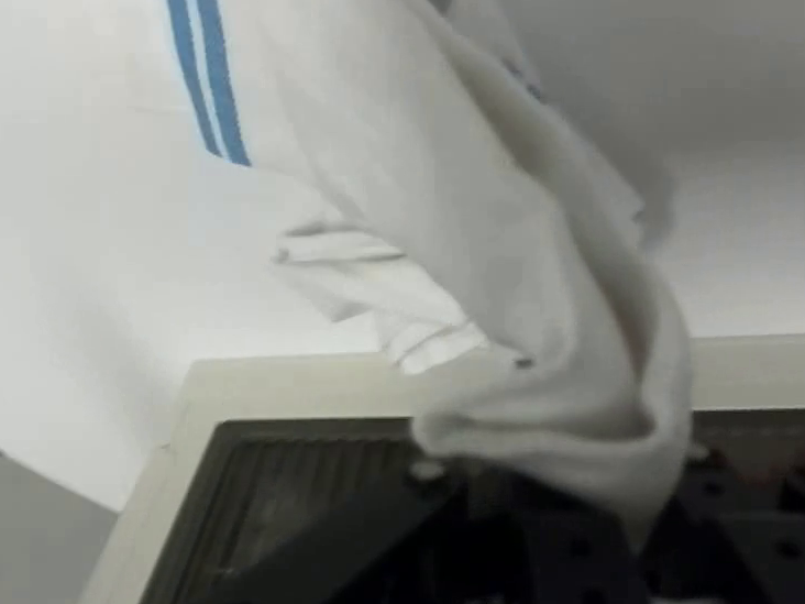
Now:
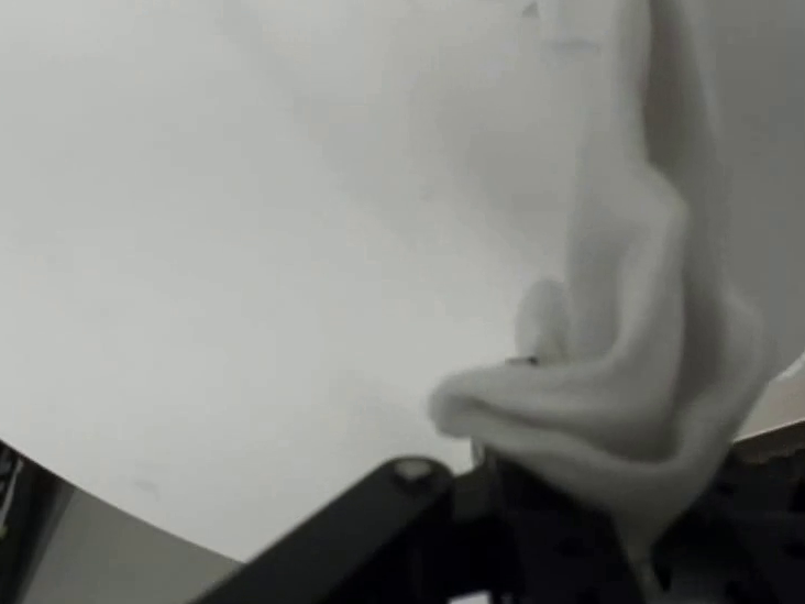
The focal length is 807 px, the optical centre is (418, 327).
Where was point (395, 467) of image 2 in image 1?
on the gripper
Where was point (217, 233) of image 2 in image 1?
out of view
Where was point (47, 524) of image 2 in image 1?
out of view
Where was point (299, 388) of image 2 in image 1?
out of view
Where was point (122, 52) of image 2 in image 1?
out of view
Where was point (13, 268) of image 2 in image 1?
out of view
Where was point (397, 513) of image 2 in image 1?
on the gripper
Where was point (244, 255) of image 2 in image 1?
out of view
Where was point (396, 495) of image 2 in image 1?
on the gripper
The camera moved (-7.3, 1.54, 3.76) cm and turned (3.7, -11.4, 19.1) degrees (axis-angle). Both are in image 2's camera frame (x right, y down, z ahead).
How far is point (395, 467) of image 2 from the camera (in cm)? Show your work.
Match in image 1: it moves with the camera, so can't triangulate
Depth ≈ 11.9 cm
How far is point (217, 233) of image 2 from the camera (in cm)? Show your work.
Match in image 1: out of view, so can't triangulate
Depth ≈ 38.6 cm
